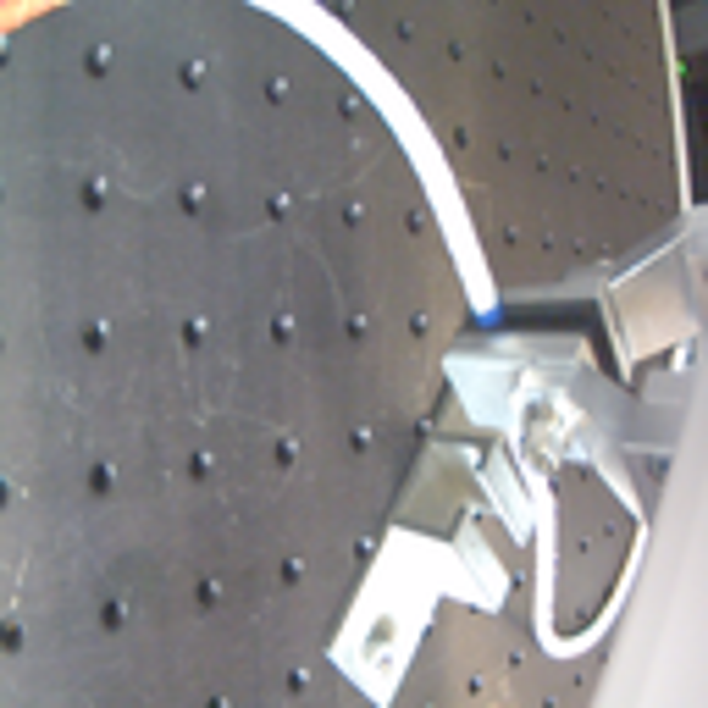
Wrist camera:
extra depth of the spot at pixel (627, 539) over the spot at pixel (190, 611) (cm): 13.3
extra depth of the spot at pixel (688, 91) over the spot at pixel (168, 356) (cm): 25.7
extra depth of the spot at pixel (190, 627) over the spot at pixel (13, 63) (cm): 2.4
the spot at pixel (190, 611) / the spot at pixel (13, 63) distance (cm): 10.7
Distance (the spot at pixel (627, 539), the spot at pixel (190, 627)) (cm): 22.7
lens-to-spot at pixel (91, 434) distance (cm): 12.3
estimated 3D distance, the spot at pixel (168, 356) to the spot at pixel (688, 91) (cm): 43.3
